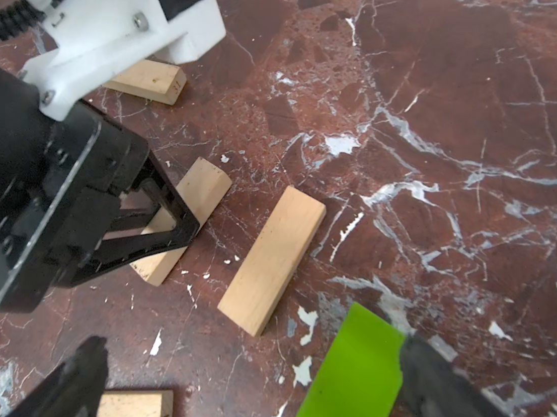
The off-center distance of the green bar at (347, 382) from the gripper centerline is 0.042 meters to the right.
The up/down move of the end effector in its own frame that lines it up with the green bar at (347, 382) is 0.056 meters down.
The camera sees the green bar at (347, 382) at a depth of 0.143 meters.
